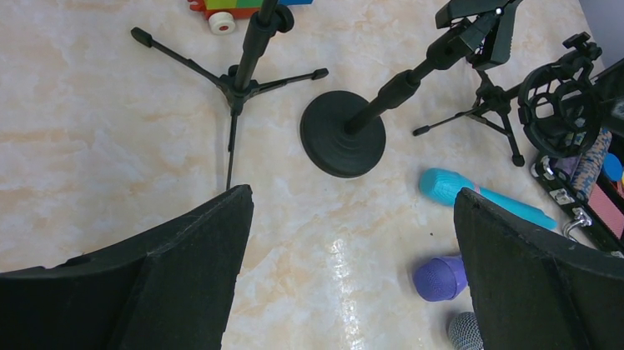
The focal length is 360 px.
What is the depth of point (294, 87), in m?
0.441
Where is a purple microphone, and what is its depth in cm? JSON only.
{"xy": [440, 275], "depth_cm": 39.8}
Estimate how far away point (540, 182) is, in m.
0.565
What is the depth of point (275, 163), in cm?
40.3
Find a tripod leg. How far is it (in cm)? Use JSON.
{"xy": [141, 35], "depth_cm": 36.9}
